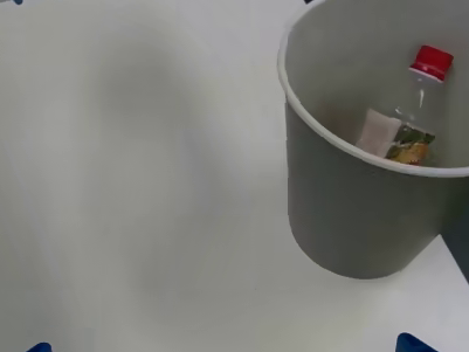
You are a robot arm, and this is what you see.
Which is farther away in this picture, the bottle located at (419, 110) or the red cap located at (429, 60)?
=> the bottle
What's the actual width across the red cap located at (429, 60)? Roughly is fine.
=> around 3 centimetres
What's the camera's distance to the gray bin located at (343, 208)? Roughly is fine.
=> around 38 centimetres
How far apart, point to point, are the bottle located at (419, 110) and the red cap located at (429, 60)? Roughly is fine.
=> around 7 centimetres
